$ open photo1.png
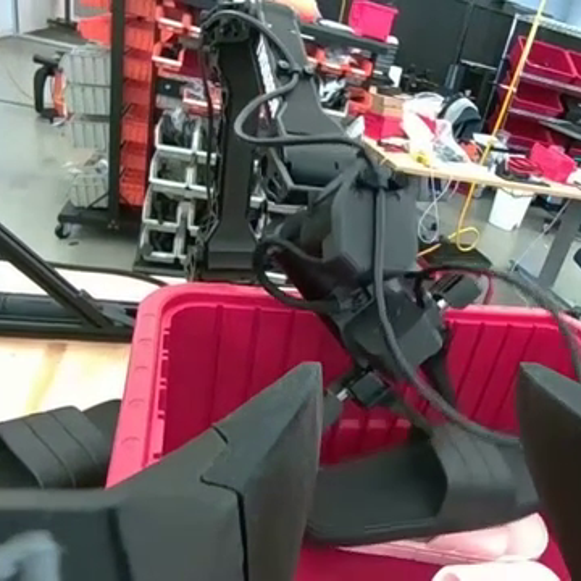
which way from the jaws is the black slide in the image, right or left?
right
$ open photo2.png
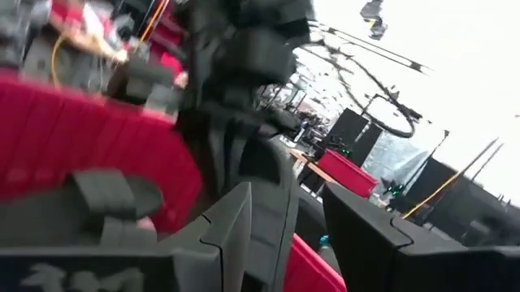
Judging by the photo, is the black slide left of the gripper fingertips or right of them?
left
